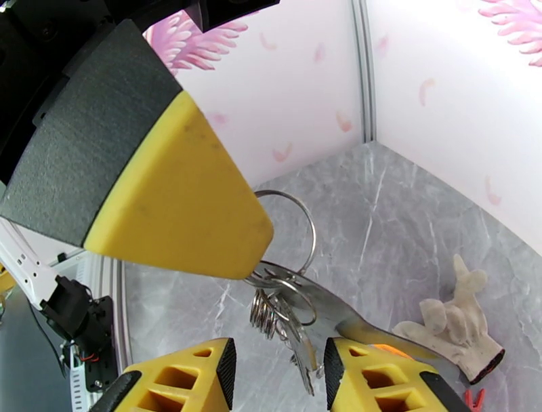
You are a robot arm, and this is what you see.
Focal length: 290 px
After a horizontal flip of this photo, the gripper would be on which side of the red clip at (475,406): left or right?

right

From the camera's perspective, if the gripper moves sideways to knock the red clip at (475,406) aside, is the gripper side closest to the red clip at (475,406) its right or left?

right

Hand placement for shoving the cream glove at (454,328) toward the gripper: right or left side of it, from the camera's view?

right

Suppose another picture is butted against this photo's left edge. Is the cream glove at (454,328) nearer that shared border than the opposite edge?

no

